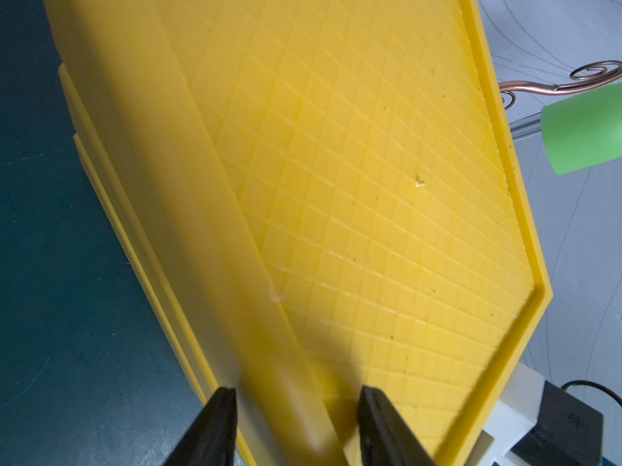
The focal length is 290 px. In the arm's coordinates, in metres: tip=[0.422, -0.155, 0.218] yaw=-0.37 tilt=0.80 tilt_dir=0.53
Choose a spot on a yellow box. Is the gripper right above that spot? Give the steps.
Yellow box: at (293, 138)
Spot straight below the gripper: (301, 405)
Error right in the image ≈ -0.014 m
Error up in the image ≈ 0.075 m
Image right, in the arm's axes = (cos(yaw), sin(yaw)) = (cos(-0.37), sin(-0.37)) = (0.932, -0.362)
Image up, in the arm's axes = (-sin(yaw), cos(yaw)) = (0.362, 0.932)
Move = error right × image right + error up × image up = -0.014 × (0.932, -0.362) + 0.075 × (0.362, 0.932) = (0.014, 0.075) m
Goal = tip + move = (0.422, -0.155) + (0.014, 0.075) = (0.436, -0.080) m
Length of the move = √(0.014² + 0.075²) = 0.076 m
Lined up (within 0.02 m)? 0.076 ≥ 0.02, so no
